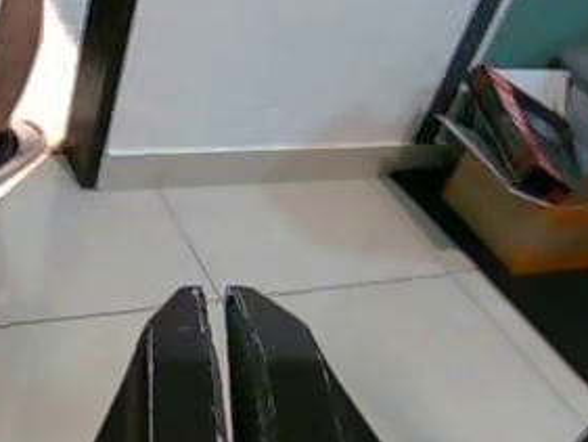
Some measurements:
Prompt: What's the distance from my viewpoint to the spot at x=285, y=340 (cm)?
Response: about 9.2 centimetres

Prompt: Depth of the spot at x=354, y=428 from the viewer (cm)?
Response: about 8.3 centimetres

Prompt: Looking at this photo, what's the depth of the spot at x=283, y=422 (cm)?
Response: about 7.9 centimetres

